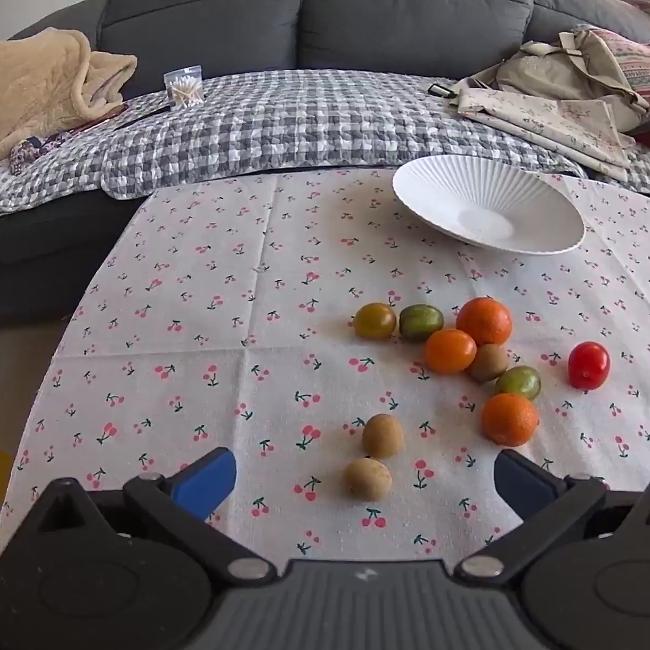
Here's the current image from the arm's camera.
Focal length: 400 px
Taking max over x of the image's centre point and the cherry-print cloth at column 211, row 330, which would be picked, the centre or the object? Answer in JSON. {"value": "the centre"}
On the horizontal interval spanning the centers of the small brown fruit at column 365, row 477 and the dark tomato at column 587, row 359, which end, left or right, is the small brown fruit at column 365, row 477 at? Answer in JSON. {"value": "left"}
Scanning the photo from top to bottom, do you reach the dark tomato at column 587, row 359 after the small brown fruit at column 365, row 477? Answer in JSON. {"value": "no"}
